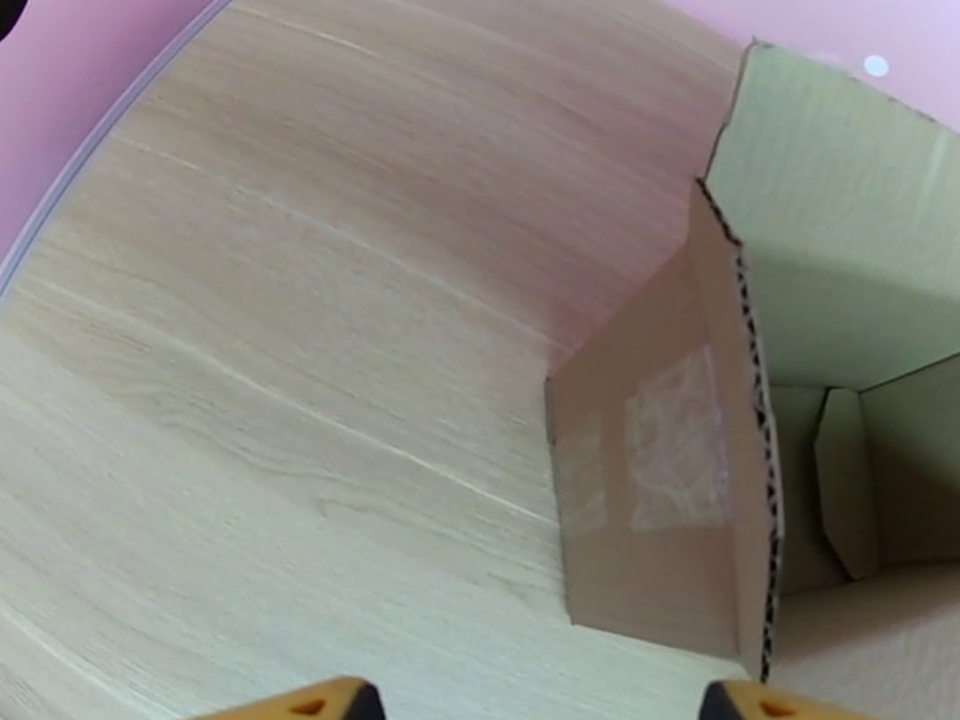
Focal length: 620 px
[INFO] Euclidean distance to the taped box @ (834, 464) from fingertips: 33.5 cm
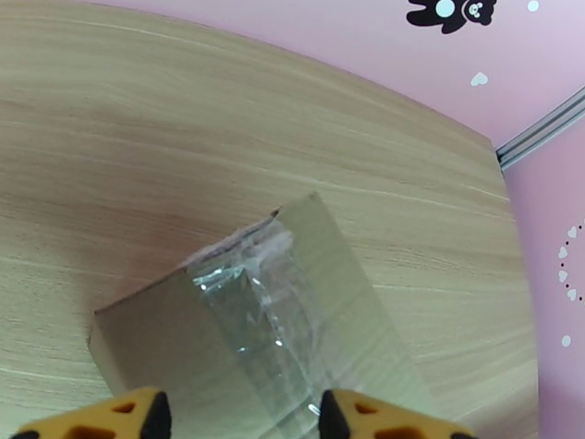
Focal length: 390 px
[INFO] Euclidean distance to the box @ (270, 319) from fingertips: 7.5 cm
